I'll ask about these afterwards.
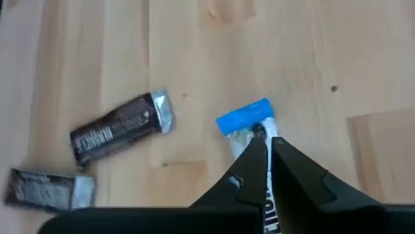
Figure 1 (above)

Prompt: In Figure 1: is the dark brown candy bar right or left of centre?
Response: left

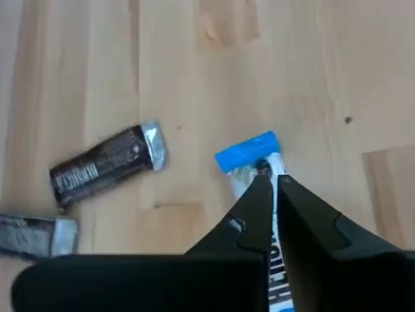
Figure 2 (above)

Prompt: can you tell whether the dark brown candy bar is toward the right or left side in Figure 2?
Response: left

